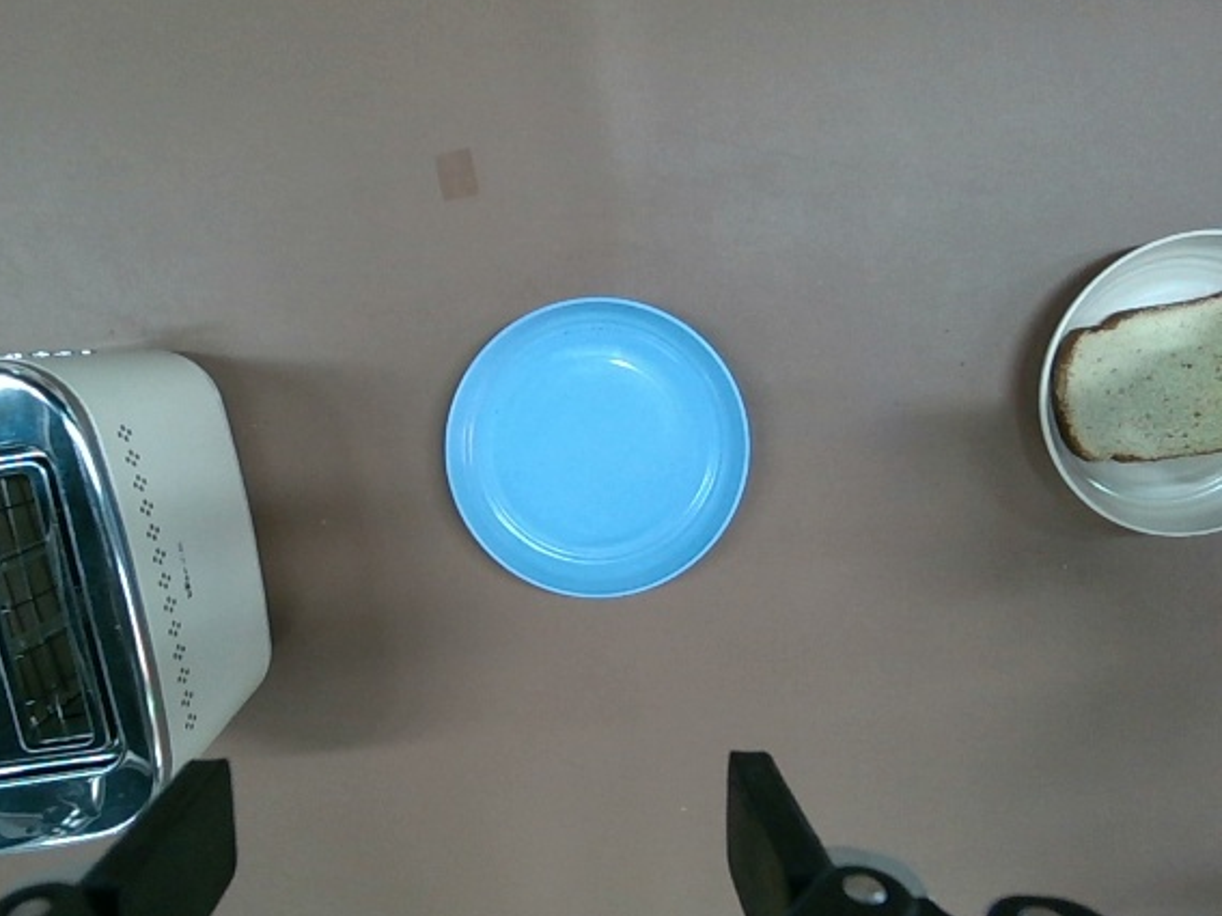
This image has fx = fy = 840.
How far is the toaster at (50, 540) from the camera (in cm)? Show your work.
True size ≈ 24.9 cm
Opposite edges: (31, 352), (82, 838)
Apparent size = √((82 − 31)² + (838 − 352)²) = 489 px
Depth = focal length × true size ÷ apparent size = 840 × 24.9 ÷ 489 = 42.8 cm
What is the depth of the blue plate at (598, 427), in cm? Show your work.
True size ≈ 19.8 cm
Opposite edges: (447, 447), (748, 447)
Apparent size = 748 − 447 = 301 px
Depth = focal length × true size ÷ apparent size = 840 × 19.8 ÷ 301 = 55.3 cm
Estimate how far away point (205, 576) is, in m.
0.478
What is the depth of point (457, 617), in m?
0.587
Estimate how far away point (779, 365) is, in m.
0.558
